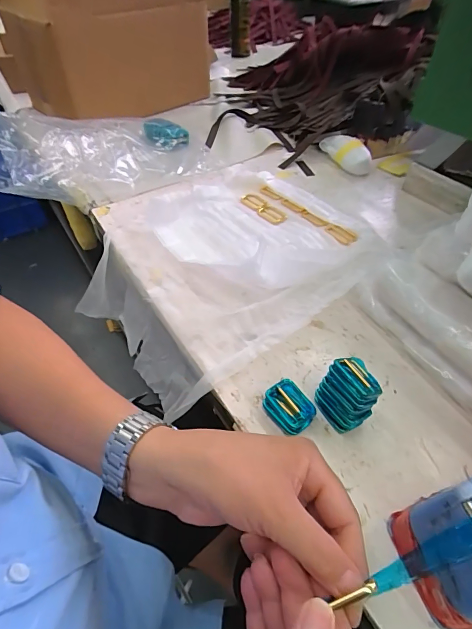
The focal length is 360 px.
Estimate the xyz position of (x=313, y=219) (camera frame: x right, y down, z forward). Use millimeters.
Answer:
(119, -146, 553)

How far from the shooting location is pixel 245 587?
232 millimetres

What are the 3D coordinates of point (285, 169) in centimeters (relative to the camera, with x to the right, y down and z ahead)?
(9.2, -27.1, 67.5)

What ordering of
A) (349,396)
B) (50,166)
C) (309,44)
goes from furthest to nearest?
1. (309,44)
2. (50,166)
3. (349,396)

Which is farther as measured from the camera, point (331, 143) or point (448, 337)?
point (331, 143)

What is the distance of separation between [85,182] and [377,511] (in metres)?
0.594

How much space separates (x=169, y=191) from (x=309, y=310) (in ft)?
1.134

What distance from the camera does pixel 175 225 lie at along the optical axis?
538mm

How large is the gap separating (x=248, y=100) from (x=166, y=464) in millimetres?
899

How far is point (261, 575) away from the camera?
0.744ft

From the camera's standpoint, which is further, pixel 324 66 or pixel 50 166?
pixel 324 66

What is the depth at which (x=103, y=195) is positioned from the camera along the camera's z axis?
609mm

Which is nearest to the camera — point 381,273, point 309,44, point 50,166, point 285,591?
point 285,591

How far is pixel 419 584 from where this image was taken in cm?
24.6

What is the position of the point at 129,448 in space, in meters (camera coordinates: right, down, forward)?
(-0.070, 0.088, 0.238)

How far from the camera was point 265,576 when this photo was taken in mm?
226

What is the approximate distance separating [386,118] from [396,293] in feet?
1.444

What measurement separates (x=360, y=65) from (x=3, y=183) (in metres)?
0.774

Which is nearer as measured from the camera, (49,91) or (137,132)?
(137,132)

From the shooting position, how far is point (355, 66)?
32.04 inches

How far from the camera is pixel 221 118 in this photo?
787 mm

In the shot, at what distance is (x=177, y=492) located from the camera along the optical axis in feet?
0.750

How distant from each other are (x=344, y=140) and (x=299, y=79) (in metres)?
0.366
